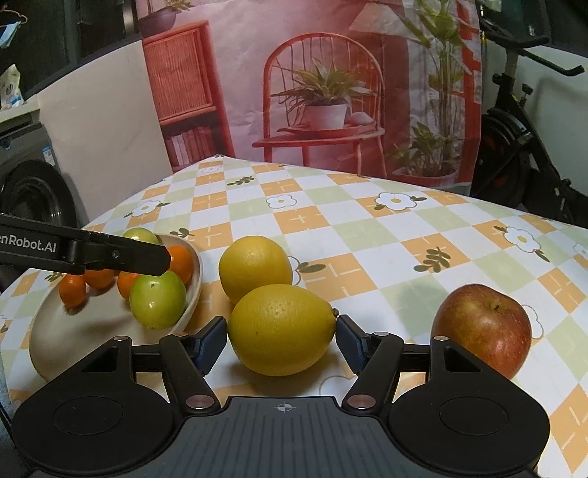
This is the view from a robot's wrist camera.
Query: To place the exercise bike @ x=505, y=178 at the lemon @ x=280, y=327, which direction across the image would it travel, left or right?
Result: left
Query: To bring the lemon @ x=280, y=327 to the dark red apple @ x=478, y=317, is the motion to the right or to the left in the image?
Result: right
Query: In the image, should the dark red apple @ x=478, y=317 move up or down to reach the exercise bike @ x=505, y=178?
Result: up
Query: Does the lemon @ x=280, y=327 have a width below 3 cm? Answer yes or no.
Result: no
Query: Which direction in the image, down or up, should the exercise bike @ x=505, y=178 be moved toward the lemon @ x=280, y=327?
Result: down
